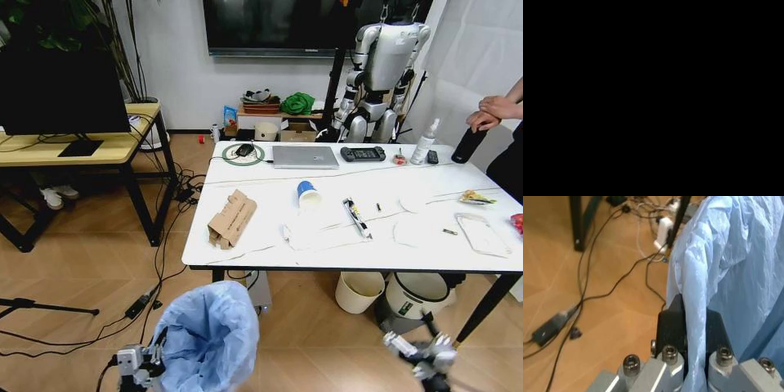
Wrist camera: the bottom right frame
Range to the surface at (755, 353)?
159 mm or so.

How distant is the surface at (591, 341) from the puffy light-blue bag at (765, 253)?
Roughly 875 mm in a straight line.

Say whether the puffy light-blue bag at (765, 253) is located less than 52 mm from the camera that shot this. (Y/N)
N

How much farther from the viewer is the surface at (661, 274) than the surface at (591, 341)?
Around 323 mm deeper.

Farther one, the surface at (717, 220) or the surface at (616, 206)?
the surface at (616, 206)

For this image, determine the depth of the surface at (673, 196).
1822 mm or so.

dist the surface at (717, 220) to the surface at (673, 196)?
roughly 1836 mm

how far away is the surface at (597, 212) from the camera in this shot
1448 mm from the camera.

